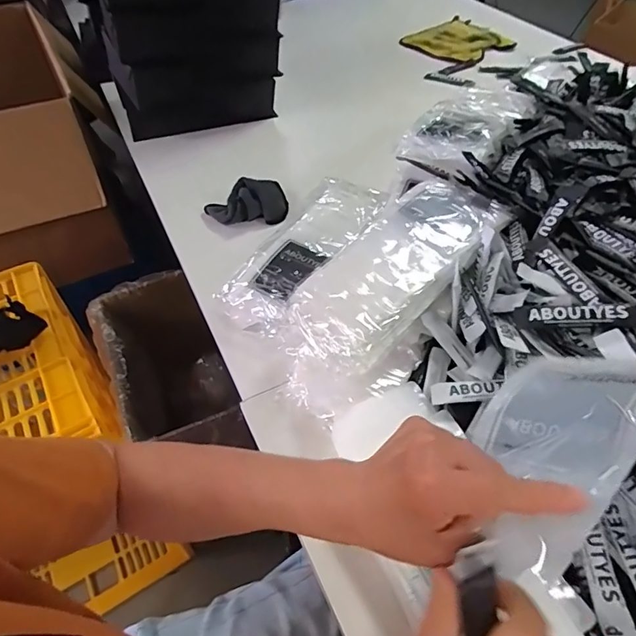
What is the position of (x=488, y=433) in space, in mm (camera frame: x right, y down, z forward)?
(125, 85, 343)

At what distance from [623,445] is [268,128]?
0.918 metres

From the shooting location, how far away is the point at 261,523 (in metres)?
0.323

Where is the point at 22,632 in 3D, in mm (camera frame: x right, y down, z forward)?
(-150, 159, 232)

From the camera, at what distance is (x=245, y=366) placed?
588mm

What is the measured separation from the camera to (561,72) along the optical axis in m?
0.959

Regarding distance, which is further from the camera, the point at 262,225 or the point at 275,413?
the point at 262,225

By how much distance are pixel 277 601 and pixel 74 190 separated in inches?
38.20

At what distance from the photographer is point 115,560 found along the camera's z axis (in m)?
1.069

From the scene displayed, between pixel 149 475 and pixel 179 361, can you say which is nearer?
pixel 149 475

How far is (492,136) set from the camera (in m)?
0.682

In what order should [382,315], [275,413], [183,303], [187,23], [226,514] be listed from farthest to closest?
[183,303] → [187,23] → [275,413] → [382,315] → [226,514]

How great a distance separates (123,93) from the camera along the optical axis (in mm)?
846

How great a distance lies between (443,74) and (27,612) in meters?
1.255

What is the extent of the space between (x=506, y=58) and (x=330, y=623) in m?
1.402

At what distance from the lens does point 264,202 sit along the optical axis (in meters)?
0.746

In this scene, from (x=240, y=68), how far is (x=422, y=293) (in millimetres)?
643

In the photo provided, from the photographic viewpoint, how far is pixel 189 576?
1.059 metres

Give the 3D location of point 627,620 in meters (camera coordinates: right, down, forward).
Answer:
(0.242, 0.236, 0.373)

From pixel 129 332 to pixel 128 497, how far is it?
0.630m

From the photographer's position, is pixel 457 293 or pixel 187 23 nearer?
pixel 457 293

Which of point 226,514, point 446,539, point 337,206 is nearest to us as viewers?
point 446,539

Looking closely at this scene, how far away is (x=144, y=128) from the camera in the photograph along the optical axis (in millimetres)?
899
